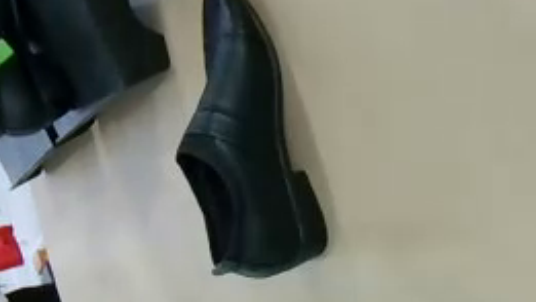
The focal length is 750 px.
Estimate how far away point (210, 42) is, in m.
0.656
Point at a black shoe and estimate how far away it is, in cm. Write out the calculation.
Location: (259, 208)
Edges: (181, 145), (282, 116)
Size in pixels = sqrt((282 - 181)^2 + (145 - 116)^2) = 105 px
Physical size: about 9.1 cm
Distance from the camera = focal length * physical size / size in pixels = 750 * 9.1 / 105 = 65.0 cm
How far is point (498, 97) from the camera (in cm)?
49.3
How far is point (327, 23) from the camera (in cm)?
60.2
